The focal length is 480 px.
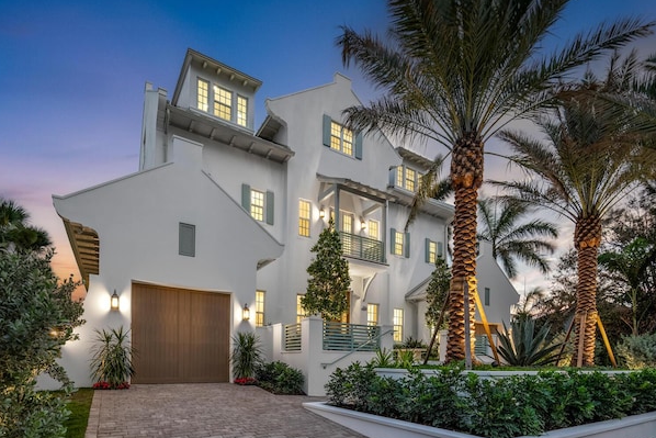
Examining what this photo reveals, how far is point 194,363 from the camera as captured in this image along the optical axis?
13.7 metres

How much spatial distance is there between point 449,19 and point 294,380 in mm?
9824

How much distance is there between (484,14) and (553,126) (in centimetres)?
644

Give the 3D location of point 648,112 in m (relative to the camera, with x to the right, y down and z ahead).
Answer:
(6.68, -2.22, 9.99)

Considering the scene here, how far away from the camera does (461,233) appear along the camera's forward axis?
1062cm

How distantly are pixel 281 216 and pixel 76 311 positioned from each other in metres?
9.89

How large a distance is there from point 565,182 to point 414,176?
12375mm

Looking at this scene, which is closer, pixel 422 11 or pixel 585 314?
pixel 422 11

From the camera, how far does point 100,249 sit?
12.4 metres

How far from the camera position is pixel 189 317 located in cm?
1393

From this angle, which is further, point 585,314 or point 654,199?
point 654,199

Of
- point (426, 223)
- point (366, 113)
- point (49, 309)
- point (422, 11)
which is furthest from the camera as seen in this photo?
point (426, 223)

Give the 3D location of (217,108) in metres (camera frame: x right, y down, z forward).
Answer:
(-4.22, -4.24, 18.22)

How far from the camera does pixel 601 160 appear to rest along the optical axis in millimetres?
13360

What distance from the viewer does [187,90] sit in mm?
17678

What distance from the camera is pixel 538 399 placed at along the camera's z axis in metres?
7.29

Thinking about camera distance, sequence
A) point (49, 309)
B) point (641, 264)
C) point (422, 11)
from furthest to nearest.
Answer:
point (641, 264) > point (422, 11) > point (49, 309)

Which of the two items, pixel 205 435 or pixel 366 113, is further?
pixel 366 113

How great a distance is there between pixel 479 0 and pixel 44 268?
9.21m

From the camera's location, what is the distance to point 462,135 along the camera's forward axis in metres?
11.0

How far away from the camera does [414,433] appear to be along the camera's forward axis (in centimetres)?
738

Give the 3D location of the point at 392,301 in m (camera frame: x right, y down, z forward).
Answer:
(3.08, 3.95, 22.85)

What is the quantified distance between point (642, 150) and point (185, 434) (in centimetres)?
1158
